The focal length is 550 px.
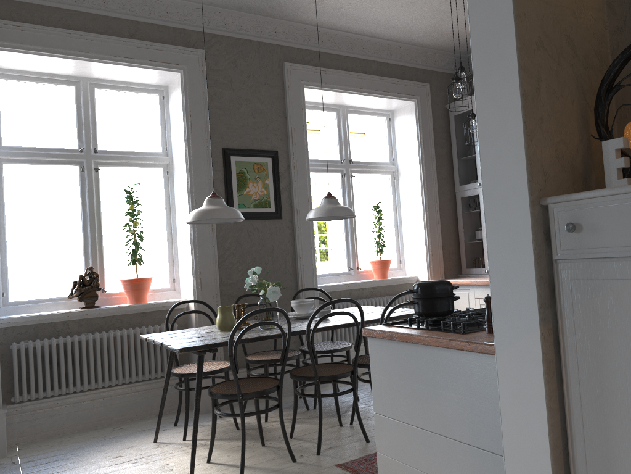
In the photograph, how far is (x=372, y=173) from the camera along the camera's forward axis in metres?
5.97

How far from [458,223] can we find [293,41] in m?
2.57

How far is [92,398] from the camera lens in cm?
413

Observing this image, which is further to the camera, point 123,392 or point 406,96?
point 406,96

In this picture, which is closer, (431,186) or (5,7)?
(5,7)

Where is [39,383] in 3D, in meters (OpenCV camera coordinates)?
(-2.13, 1.04, 3.89)

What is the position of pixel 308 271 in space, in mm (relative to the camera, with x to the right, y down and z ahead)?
(-279, 311, 4970)

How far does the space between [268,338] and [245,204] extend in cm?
171

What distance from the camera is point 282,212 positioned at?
4.90 meters

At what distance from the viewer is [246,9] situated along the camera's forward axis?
4.61m

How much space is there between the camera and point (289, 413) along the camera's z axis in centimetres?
416

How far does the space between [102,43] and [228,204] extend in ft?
5.07

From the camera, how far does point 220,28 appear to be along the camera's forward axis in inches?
185

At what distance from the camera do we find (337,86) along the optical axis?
528cm

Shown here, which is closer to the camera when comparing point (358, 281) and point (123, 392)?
point (123, 392)

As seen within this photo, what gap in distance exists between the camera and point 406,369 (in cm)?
212

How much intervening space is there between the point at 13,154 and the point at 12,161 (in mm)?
54

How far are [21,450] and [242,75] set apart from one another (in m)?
3.33

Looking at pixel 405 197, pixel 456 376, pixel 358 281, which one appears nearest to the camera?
pixel 456 376

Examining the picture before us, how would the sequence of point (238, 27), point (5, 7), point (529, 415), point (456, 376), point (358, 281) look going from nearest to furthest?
point (529, 415) → point (456, 376) → point (5, 7) → point (238, 27) → point (358, 281)

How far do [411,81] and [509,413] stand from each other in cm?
470

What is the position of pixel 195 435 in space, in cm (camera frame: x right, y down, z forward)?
(-81, 112, 308)

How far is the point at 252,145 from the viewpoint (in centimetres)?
479
